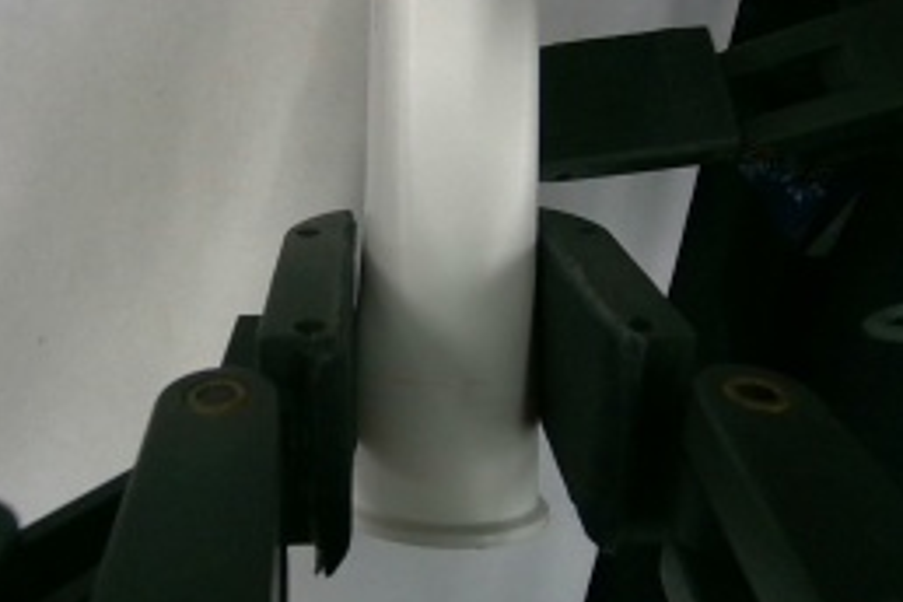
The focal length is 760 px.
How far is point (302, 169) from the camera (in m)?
0.172
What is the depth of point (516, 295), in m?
0.080
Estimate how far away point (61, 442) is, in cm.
15.6
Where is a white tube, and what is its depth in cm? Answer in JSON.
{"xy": [446, 456], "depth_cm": 7.7}
